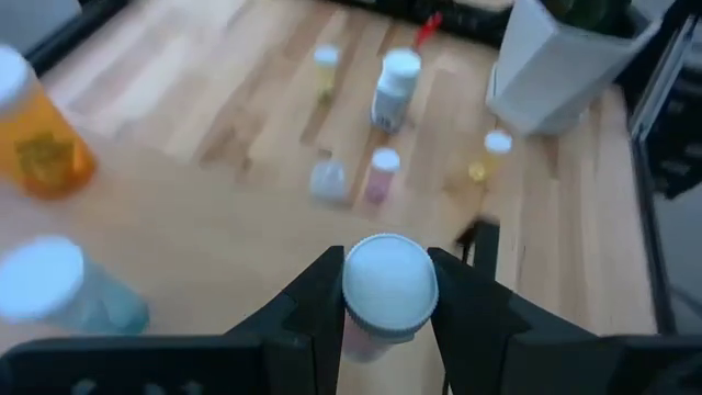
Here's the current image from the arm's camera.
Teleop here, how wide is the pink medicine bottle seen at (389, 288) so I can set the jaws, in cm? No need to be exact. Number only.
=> 2
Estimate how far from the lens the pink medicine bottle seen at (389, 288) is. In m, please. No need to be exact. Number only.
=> 0.09
